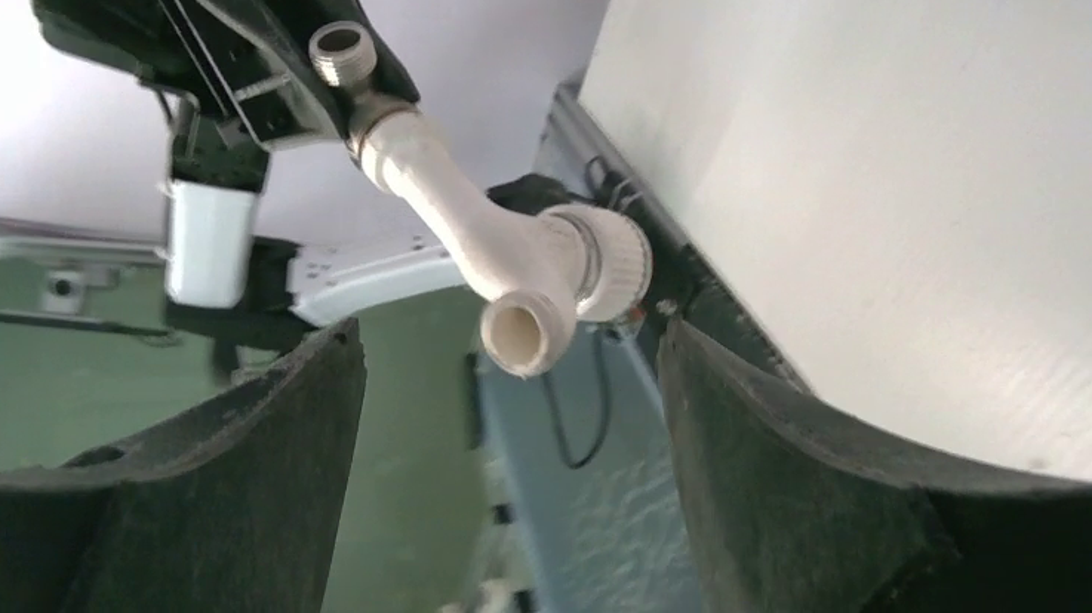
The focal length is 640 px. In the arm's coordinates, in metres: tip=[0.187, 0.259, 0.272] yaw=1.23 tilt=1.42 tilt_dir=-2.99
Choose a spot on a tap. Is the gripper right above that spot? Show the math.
Tap: pixel (479, 219)
Where the gripper would land: right of the image
Offset right in the image ≈ -0.009 m
Offset up in the image ≈ 0.028 m
Image right, in the arm's axes = (cos(yaw), sin(yaw)) = (cos(1.23), sin(1.23)) = (0.334, 0.942)
Image up, in the arm's axes = (-sin(yaw), cos(yaw)) = (-0.942, 0.334)
Move = offset right × image right + offset up × image up = -0.009 × (0.334, 0.942) + 0.028 × (-0.942, 0.334) = (-0.029, 0.001) m
Target = tip + move = (0.187, 0.259) + (-0.029, 0.001) = (0.158, 0.260) m
Length of the move = √((-0.029)² + 0.001²) = 0.029 m
Lined up (within 0.02 m)? 0.029 ≥ 0.02, so no
